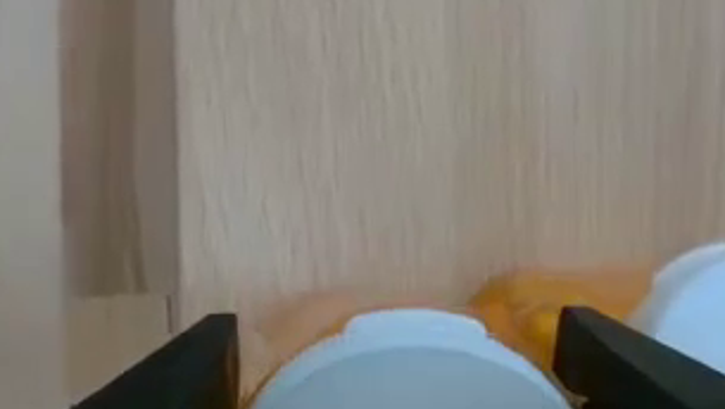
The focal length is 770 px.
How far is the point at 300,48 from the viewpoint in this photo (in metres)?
0.165

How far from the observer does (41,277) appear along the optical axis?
27.9 cm

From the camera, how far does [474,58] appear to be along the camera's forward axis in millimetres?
180

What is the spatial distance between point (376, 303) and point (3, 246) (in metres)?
0.172

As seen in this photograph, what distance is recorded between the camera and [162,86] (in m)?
0.300

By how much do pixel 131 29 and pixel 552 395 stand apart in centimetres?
25.8

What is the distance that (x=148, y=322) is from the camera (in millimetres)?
291

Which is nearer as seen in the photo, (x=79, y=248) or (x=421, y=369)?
(x=421, y=369)

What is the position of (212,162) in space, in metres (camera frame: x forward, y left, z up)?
(0.156, 0.031, 0.008)

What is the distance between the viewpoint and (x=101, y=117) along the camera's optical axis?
0.291 m

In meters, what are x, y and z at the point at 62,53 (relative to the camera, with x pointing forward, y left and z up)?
(0.288, 0.113, 0.057)

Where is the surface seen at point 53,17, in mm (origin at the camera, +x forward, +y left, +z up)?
(288, 117, 71)

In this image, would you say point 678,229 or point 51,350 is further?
point 51,350

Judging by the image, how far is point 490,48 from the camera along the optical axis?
181mm

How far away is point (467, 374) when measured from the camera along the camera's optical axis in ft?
0.259

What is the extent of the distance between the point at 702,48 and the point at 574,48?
3.9 centimetres

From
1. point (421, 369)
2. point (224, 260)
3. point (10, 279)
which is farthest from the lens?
point (10, 279)

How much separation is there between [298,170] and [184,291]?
34 mm

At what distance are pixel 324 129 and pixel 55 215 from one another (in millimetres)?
159

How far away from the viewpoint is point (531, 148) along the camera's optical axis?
18.3 cm

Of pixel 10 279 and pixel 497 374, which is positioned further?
pixel 10 279

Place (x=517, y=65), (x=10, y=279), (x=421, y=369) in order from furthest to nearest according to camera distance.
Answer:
1. (x=10, y=279)
2. (x=517, y=65)
3. (x=421, y=369)
